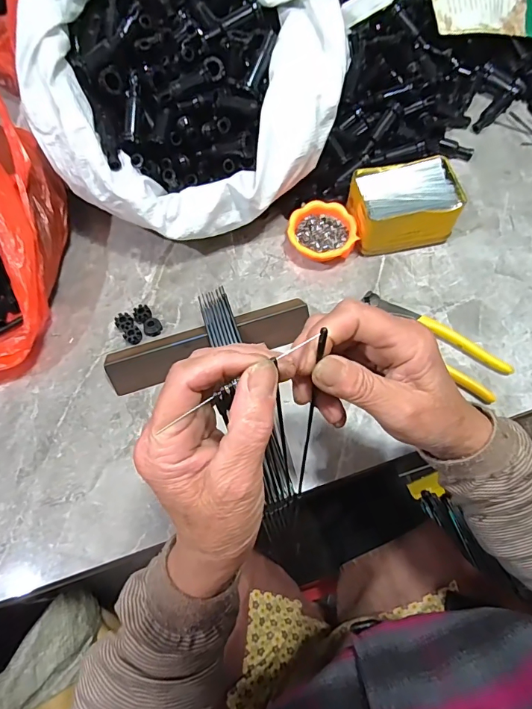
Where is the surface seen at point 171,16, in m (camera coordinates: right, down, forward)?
(-0.106, -0.380, 0.493)

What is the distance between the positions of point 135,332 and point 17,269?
12.6cm

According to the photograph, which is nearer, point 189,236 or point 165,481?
point 165,481

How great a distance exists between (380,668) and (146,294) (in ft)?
1.360

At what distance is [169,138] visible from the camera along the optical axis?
46.6 centimetres

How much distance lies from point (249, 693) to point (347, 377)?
41.6cm

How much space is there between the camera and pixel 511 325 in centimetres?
46.6

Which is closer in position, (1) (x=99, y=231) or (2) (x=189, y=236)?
(2) (x=189, y=236)

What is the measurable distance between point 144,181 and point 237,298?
152 mm

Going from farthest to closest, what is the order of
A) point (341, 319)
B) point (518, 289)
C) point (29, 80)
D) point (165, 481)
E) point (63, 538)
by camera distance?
point (518, 289) > point (29, 80) > point (63, 538) > point (341, 319) > point (165, 481)

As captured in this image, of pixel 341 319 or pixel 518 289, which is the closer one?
pixel 341 319

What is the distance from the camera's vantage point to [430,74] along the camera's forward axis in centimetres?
54.4

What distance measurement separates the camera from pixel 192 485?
8.34 inches

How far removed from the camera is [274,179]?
0.462 meters

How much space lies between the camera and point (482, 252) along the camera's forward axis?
0.508 metres

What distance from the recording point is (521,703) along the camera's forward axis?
22.4cm

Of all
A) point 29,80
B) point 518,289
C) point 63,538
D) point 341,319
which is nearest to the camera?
point 341,319

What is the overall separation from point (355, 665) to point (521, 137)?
65.9 centimetres

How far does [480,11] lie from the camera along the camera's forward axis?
579 mm

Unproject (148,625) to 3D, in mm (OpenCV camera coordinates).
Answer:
(-70, 162, 245)

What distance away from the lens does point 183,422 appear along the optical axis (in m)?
0.208

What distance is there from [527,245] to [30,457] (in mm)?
602

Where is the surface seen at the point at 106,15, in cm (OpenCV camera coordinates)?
(-17.3, -36.5, 47.2)
